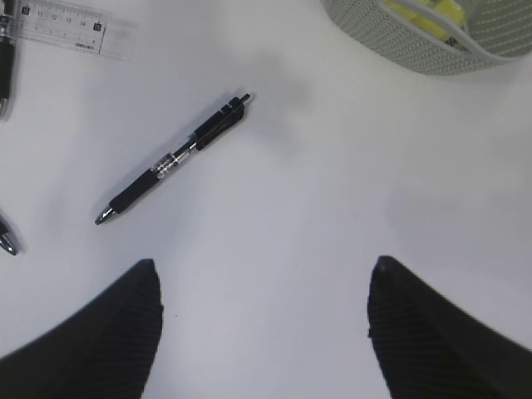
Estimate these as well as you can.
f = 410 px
When the basket at 495,37 is dragged toward the photo's centre, which side of it leads, left or right?
1: left
2: right
Answer: 1
If the basket at 495,37 were pushed directly toward the centre of the photo, which way would it move in the image, right or left?
1: left
2: right
Answer: 1
